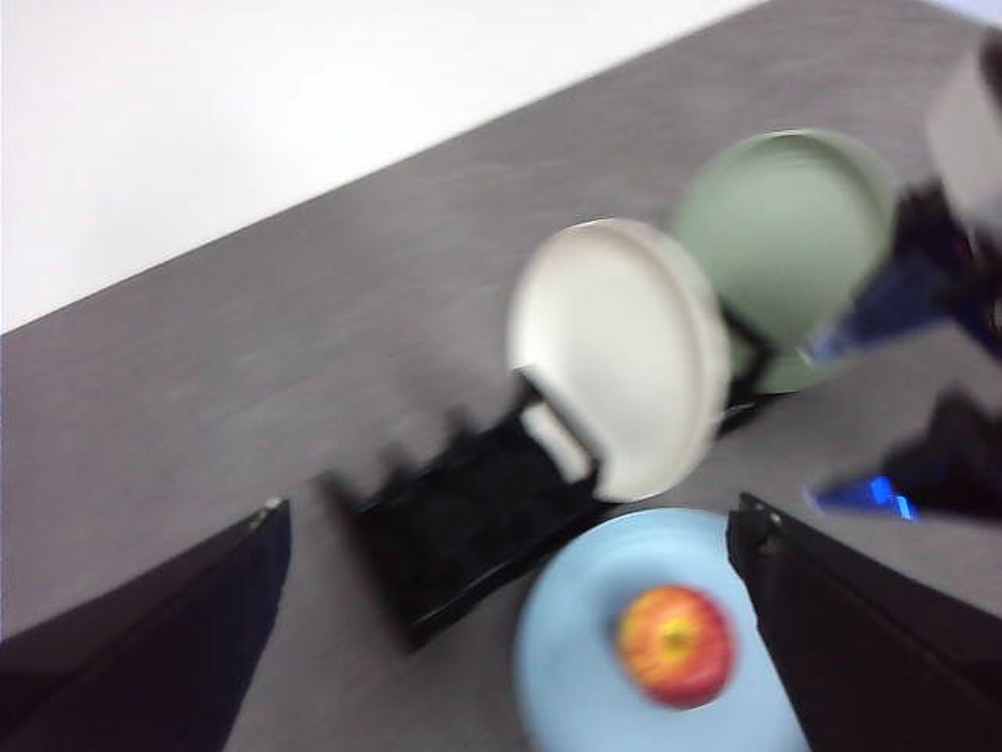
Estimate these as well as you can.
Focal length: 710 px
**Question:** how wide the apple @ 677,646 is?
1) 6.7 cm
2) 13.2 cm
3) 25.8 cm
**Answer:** 1

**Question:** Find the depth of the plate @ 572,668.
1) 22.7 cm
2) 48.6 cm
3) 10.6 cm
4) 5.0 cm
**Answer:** 2

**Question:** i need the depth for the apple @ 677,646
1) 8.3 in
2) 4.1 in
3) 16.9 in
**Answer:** 3

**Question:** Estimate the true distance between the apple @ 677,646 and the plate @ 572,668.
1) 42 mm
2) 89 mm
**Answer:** 2

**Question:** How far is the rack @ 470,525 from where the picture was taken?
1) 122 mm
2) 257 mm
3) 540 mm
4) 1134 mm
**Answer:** 3

